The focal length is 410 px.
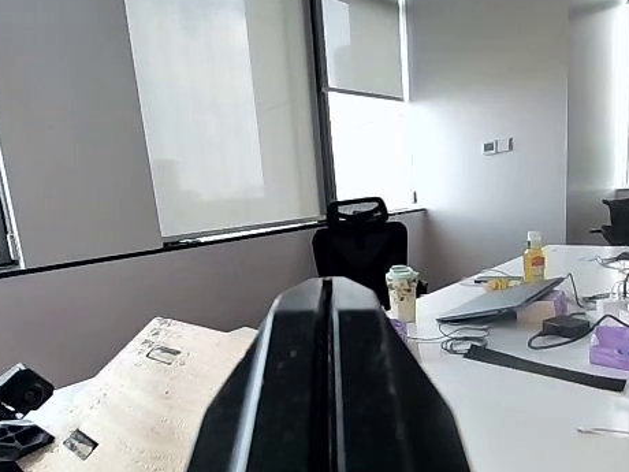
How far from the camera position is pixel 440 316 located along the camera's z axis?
103.4cm

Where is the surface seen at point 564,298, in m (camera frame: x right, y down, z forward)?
(0.619, 0.156, 0.984)

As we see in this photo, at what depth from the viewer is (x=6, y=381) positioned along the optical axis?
37.8 centimetres

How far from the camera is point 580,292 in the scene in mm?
1120

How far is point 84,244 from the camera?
1.409 m

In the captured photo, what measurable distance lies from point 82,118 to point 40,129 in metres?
0.125

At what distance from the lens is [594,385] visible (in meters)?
0.658

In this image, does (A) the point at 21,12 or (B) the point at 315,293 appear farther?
(A) the point at 21,12

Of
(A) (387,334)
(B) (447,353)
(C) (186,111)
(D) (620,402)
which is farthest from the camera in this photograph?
(C) (186,111)

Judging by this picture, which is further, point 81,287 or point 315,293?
point 81,287

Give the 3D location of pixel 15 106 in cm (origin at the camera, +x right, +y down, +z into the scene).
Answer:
(-86.6, -37.5, 130.3)

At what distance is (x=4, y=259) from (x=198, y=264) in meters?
0.579

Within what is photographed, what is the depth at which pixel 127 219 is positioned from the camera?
149.9cm

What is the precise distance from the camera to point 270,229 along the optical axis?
188.3 cm

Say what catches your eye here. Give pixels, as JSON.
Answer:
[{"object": "seat board", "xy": [153, 422]}, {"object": "office chair", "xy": [358, 244]}]

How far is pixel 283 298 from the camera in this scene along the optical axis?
0.080 meters

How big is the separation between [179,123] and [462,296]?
4.136 feet

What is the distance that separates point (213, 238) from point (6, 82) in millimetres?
780
